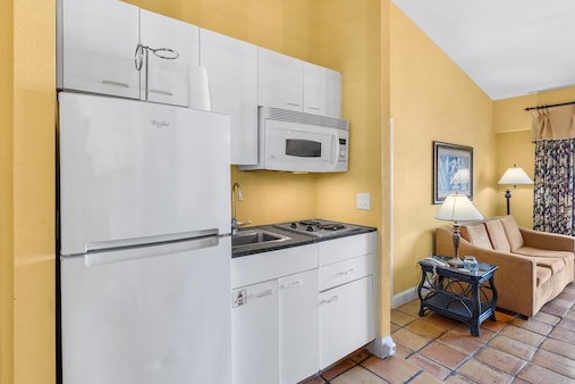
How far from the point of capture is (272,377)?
1765 mm

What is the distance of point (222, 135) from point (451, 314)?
2710 mm

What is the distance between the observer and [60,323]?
108 centimetres

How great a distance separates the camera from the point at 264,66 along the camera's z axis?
80.3 inches

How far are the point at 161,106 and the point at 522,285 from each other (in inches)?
137

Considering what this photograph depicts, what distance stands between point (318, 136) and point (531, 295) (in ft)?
8.45

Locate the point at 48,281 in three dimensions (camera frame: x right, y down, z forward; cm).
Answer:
(-83, 30, 106)

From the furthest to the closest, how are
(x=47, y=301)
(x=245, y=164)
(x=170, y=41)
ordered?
(x=245, y=164), (x=170, y=41), (x=47, y=301)

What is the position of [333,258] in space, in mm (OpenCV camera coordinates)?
(312, 441, 2044)

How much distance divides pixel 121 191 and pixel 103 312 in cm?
45

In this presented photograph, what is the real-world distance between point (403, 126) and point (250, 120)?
200 cm

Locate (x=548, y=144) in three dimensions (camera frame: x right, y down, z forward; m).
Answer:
(3.79, -0.69, 4.32)

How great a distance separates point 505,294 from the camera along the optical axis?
306cm

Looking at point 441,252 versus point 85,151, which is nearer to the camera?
point 85,151

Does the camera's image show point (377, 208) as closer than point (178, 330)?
No

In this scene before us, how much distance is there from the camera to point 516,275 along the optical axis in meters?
2.96

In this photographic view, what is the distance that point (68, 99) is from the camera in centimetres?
104

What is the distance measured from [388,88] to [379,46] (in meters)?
0.32

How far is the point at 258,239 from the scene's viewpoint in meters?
2.22

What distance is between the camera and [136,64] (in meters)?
1.54

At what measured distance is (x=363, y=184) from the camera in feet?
7.78

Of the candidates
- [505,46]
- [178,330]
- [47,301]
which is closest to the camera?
[47,301]

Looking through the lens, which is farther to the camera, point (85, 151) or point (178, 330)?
point (178, 330)
